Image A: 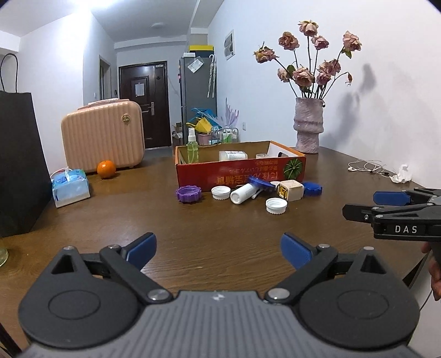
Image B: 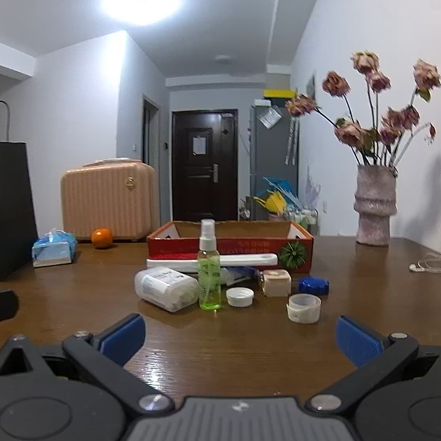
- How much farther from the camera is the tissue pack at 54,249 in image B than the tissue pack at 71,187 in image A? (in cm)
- 18.0 centimeters
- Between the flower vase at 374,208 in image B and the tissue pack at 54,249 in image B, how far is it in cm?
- 86.1 centimeters
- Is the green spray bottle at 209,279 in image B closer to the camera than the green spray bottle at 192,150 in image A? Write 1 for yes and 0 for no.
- 1
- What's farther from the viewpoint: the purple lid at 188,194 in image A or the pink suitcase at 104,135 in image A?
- the pink suitcase
